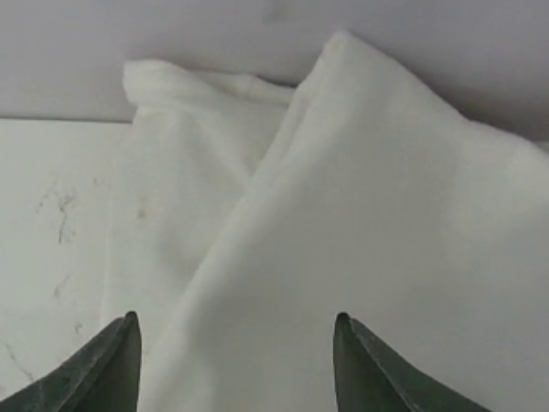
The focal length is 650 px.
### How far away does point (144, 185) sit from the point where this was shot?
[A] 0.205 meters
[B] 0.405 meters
[A] 0.205 meters

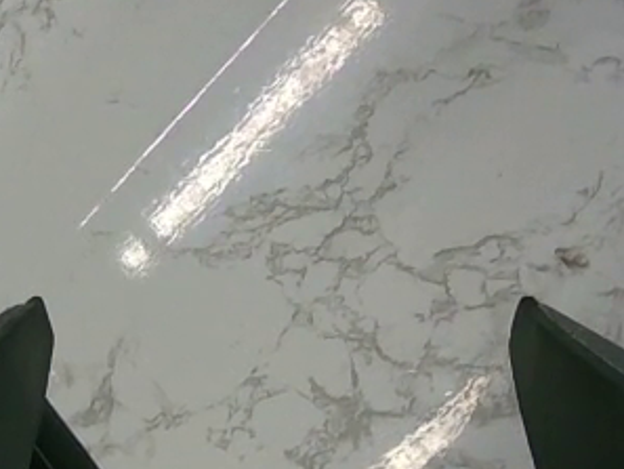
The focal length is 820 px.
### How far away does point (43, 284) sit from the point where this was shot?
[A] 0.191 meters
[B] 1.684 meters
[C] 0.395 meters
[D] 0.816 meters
[C] 0.395 meters

